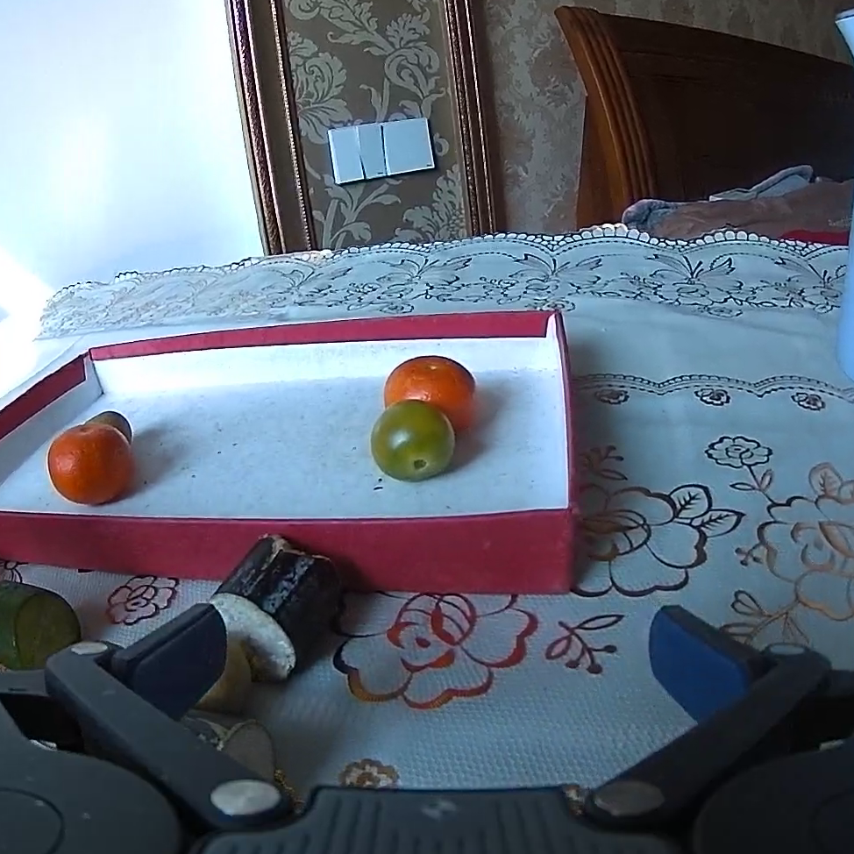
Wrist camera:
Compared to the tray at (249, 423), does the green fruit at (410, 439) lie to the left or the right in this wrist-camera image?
right

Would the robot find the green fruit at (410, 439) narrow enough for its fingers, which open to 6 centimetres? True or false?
true

